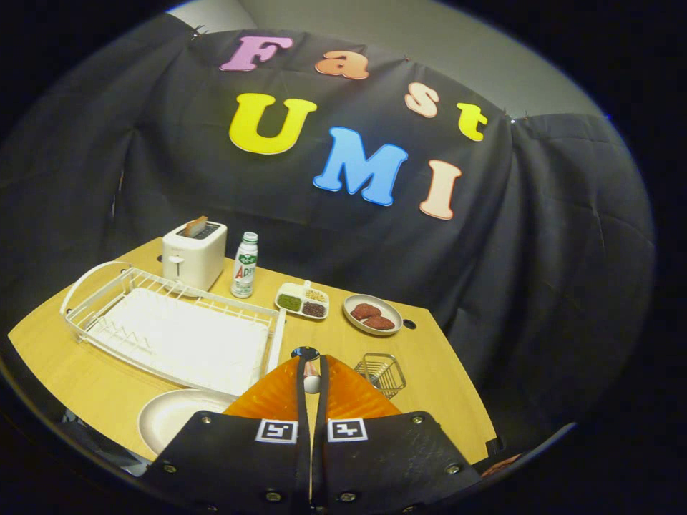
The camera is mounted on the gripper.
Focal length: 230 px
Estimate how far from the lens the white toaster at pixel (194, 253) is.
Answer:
43.5 centimeters
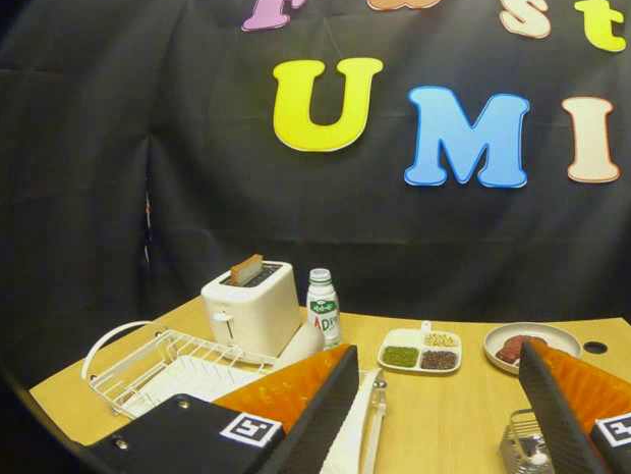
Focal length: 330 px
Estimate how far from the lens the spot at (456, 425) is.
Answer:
35.9 centimeters
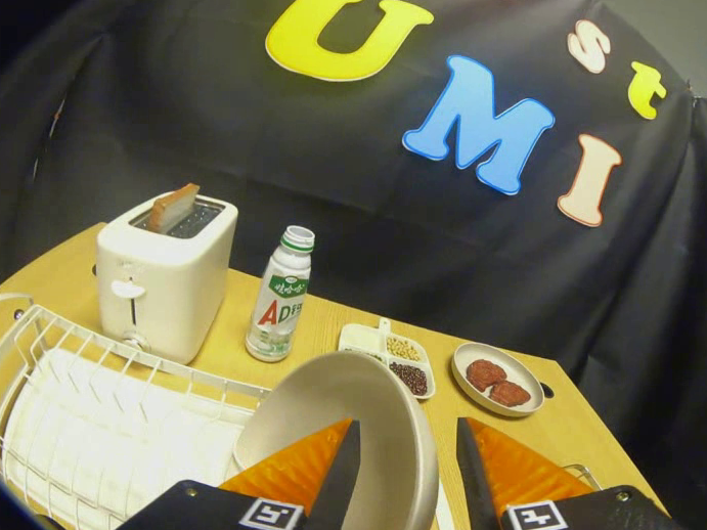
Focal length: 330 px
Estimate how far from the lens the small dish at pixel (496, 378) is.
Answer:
51.6 centimeters
